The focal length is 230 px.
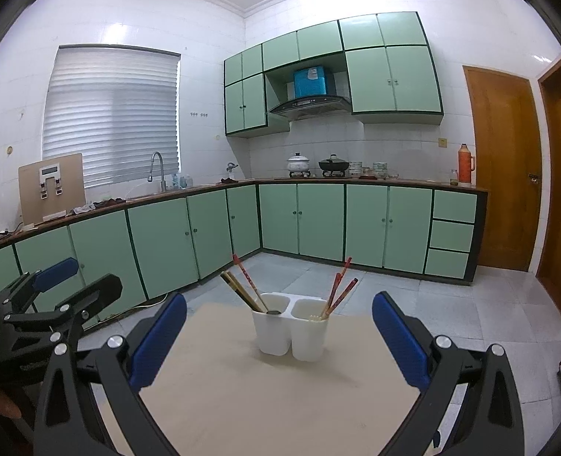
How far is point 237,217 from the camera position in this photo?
2144 mm

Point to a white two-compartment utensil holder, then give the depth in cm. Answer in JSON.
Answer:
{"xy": [290, 331], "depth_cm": 41.0}

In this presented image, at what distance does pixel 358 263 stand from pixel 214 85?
8.356 feet

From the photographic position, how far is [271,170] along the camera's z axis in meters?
2.831

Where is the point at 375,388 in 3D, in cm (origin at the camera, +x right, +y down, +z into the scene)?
(17.8, 29.9, 31.8)

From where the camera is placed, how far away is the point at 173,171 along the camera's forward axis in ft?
6.747

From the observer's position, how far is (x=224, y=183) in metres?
2.085

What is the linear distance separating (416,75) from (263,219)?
80.94 inches

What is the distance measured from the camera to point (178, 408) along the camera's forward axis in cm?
28.3

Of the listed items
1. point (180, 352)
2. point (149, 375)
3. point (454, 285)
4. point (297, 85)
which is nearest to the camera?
point (149, 375)

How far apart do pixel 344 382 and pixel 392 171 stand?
2048mm

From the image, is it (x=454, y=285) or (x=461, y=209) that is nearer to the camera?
(x=461, y=209)

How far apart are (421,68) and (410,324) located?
2.051 metres

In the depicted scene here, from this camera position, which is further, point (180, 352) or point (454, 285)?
point (454, 285)

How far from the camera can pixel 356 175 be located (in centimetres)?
185.1

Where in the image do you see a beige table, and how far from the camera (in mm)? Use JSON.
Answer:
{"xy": [242, 396], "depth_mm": 330}

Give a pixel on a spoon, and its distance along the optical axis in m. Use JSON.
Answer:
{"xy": [274, 312], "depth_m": 0.399}

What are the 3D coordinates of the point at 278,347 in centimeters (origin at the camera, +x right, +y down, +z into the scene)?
(-0.5, 25.1, 43.2)

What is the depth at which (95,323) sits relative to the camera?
3.478ft

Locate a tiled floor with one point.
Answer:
(482, 322)

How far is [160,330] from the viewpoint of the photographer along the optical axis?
8.9 centimetres
